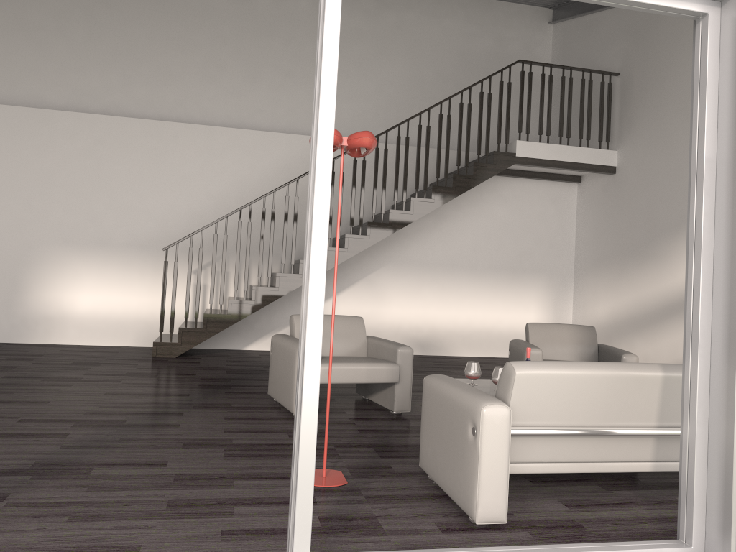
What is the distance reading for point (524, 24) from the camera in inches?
424

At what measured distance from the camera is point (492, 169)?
8414 millimetres

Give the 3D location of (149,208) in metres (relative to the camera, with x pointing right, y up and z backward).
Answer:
(-2.89, 0.57, -8.41)

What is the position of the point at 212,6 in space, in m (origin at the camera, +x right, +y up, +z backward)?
(-2.36, 3.72, -9.66)

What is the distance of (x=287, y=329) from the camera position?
28.7 ft

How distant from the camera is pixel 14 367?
617 centimetres

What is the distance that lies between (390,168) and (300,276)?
2303 millimetres

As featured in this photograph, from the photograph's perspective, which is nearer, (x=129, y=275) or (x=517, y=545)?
(x=517, y=545)

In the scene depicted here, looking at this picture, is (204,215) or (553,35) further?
(553,35)

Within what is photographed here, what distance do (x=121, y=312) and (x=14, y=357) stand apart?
5.37 feet

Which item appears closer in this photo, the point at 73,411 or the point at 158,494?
the point at 158,494

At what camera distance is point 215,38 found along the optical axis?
966 cm

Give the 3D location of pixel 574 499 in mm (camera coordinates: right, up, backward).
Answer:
(1025, -1233, -3159)

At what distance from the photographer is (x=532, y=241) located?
9.58m

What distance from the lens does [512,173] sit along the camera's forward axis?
9425 mm

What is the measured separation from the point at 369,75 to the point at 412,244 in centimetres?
294

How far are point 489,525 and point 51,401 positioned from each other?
352cm

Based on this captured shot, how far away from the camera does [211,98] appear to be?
31.5 ft

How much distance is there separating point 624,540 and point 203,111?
27.7 ft

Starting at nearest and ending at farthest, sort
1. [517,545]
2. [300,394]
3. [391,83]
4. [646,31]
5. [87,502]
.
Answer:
[300,394] → [517,545] → [87,502] → [646,31] → [391,83]

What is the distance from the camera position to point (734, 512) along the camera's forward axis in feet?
7.66

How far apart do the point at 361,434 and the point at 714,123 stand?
2.83 meters

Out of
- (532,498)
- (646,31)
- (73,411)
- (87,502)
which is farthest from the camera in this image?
(646,31)
